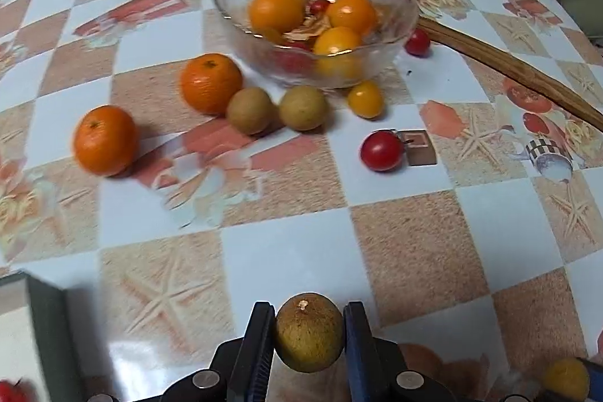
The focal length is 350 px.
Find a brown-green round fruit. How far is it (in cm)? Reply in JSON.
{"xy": [308, 340], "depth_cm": 10.5}
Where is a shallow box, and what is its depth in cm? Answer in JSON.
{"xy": [42, 306], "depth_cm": 12.2}
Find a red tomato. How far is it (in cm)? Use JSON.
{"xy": [381, 150], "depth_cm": 17.8}
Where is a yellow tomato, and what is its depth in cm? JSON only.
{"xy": [365, 99], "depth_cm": 19.3}
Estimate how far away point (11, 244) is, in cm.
15.3
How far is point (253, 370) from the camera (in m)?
0.085
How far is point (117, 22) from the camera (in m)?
0.227
